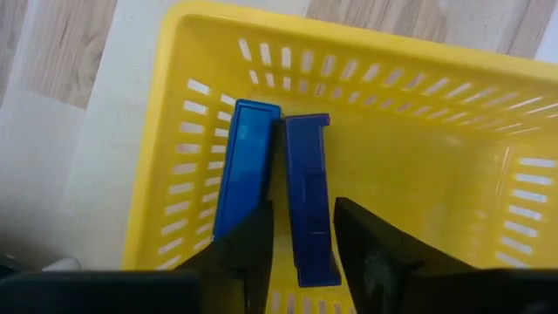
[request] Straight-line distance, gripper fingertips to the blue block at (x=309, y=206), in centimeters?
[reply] approx. 1.7 cm
